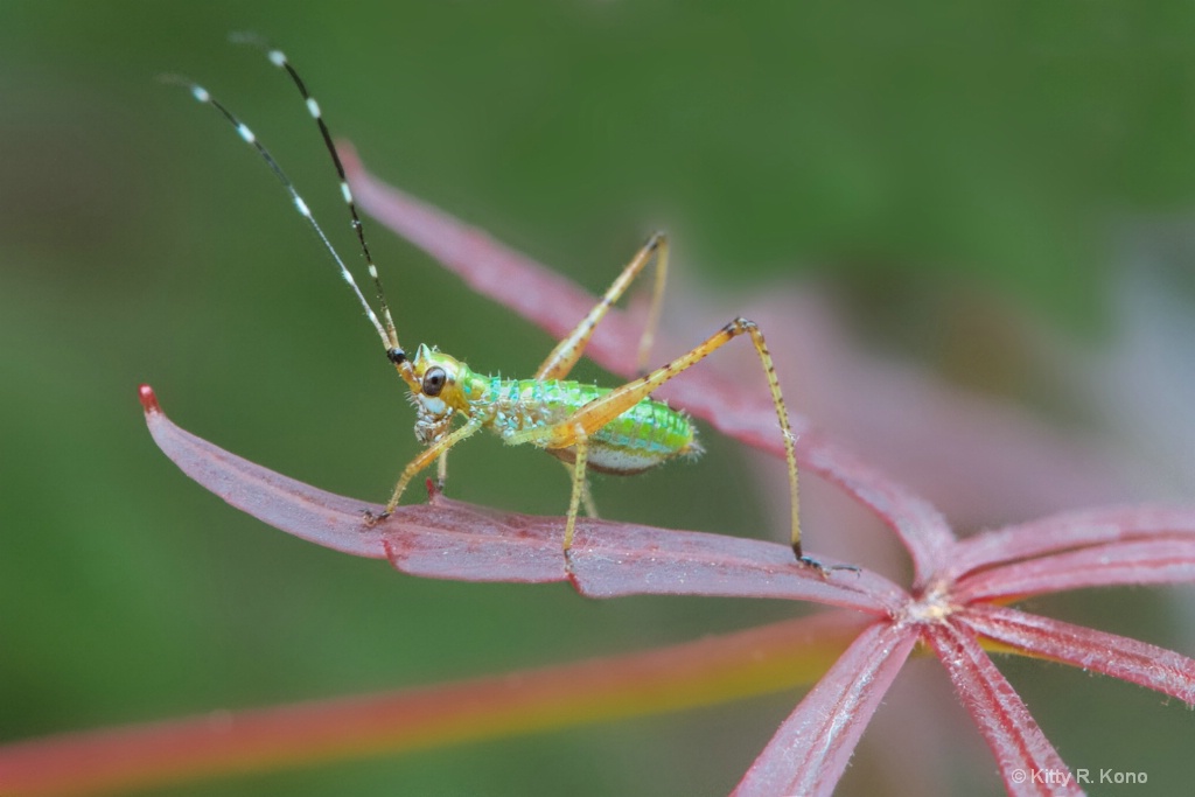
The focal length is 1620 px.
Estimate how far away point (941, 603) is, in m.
0.031
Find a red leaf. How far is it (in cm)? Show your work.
Position in the image: (511, 540)
Edges: (159, 445), (894, 606)
Span in the image = √((894 − 159)² + (606 − 445)²) = 752 px
Real span ≈ 1.4 cm
Distance from the camera = focal length × real span ÷ span in the image = 1620 × 1.4 ÷ 752 = 3.0 cm
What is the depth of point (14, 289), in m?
0.043
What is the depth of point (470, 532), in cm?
2.9
